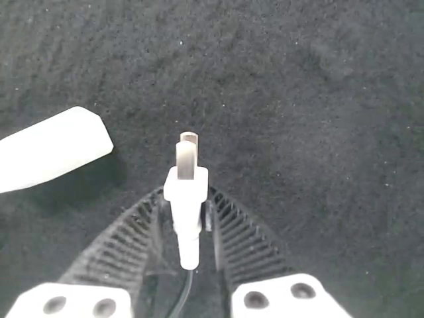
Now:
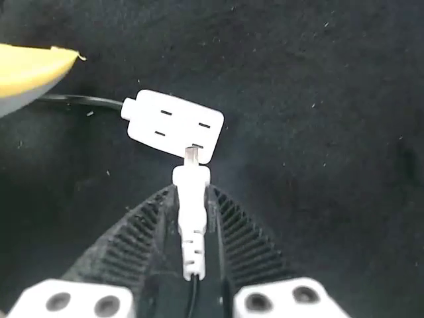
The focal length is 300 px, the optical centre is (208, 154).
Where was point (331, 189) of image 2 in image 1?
[248, 136]
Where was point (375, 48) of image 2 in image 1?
out of view
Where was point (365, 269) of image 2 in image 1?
[332, 221]
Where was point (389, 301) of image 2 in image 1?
[382, 253]
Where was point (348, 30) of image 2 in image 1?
out of view
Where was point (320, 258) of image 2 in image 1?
[270, 225]
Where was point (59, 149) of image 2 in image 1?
out of view
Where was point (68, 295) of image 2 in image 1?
on the gripper
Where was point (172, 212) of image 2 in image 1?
on the gripper
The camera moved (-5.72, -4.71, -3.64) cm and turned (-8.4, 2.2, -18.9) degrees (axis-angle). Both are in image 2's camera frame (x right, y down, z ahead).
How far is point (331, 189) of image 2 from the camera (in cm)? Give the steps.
Same point in image 1: (248, 136)
Lens distortion: small
Without the rotation = (248, 136) rotated by (8.4, -2.2, 18.9) degrees = (248, 104)
Disparity in y = 104 - 189 = -85 px
Pixels from centre = 104 - 154 = -50 px
Depth = (focal length × move down - pixels from centre × move ahead) / disparity = (300 × (-4.71) - (-50) × (-3.64)) / (-85) = (-1413 - 182) / (-85) = -1595 / (-85) = 18.8 cm
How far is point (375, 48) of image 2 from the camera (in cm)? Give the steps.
Same point in image 1: out of view, so can't triangulate
Depth by eye ≈ 17.4 cm
